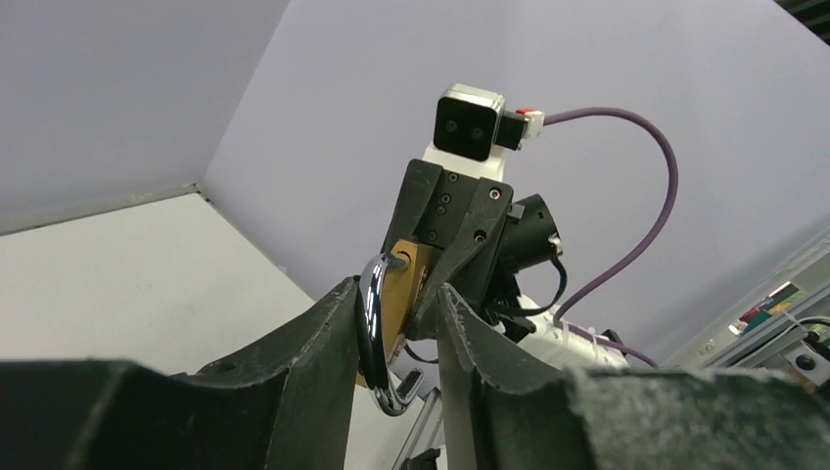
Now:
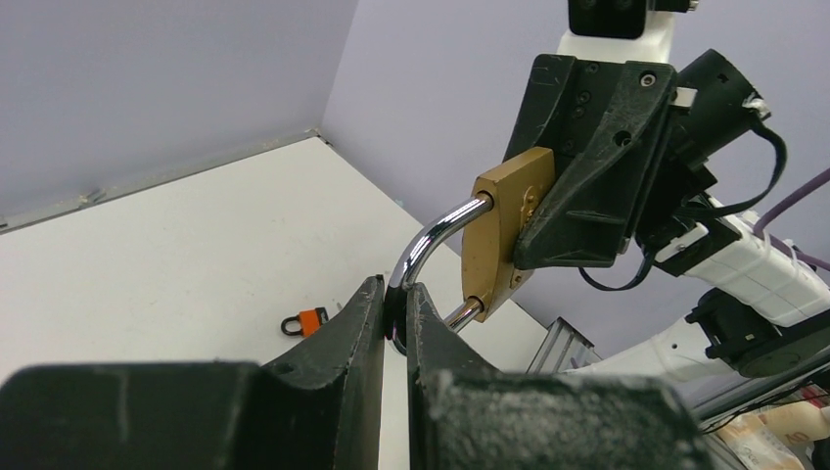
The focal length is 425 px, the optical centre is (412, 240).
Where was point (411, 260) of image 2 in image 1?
moved
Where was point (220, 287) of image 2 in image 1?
hidden
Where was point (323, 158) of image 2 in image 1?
[201, 217]
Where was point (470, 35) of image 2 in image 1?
[364, 119]
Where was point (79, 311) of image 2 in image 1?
out of view
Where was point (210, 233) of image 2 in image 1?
[53, 299]
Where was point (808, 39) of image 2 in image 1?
[624, 168]
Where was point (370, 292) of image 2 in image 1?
on the gripper
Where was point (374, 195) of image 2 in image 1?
[256, 260]
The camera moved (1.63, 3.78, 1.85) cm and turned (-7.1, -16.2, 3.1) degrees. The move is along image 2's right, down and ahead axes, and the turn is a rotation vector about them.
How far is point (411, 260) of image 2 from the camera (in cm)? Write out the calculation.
In image 1: it moved, so can't triangulate
Estimated depth ≈ 13.8 cm
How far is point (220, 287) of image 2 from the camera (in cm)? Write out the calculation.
In image 1: hidden, so can't triangulate
Estimated depth ≈ 65.9 cm
